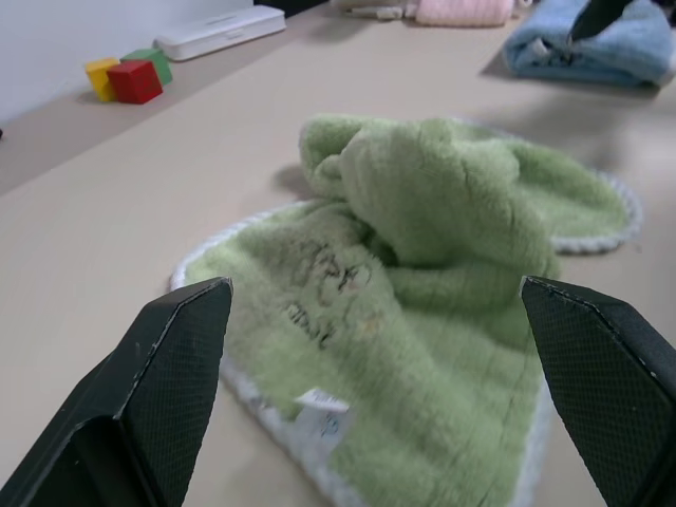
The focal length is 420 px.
[request] Where along the depth axis is the spot at (381, 459), counting from the camera?
[reply] 15.3 centimetres
[request] What is the depth value of the spot at (442, 412)?
[reply] 16.4 centimetres
[request] Measure the spot at (627, 375) to the spot at (442, 412), straight line.
[reply] 10.8 centimetres
[request] Which is the more faraway one, the spot at (618, 231) or the spot at (443, 166)?
[reply] The spot at (618, 231)
[request] Determine whether the spot at (316, 356) is positioned farther from the camera than the spot at (627, 375). Return a boolean.
[reply] True
